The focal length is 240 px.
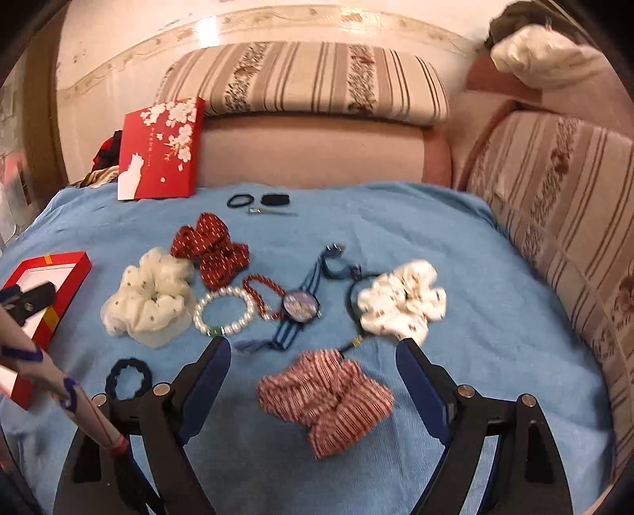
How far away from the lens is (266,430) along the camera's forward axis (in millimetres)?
155

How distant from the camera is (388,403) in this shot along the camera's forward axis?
0.470ft

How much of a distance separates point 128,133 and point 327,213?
0.557 meters

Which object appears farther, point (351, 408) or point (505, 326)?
point (505, 326)

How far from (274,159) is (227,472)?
1.927ft

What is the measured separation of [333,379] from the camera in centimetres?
16.5

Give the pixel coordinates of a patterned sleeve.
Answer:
[59, 388]

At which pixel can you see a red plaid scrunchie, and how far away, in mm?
(325, 400), 154 mm

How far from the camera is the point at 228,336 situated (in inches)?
8.77

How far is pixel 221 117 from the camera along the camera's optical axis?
0.485m

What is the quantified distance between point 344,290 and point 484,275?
22.1 centimetres

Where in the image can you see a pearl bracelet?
(223, 311)

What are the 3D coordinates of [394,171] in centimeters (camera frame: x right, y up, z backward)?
(19.8, 24.9, -53.3)

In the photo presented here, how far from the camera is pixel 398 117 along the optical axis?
452 millimetres

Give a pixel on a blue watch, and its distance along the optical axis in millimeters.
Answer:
(300, 307), 248 millimeters

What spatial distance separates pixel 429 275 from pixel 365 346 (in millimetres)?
96

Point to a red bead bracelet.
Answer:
[261,293]

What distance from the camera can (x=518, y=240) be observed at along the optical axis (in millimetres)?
370

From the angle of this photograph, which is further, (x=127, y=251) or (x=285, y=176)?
(x=285, y=176)

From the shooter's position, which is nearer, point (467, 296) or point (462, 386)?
point (462, 386)

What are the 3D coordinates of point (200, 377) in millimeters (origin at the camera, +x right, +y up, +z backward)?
(-42, -38, -77)

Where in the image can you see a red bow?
(211, 247)

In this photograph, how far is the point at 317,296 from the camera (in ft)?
0.884
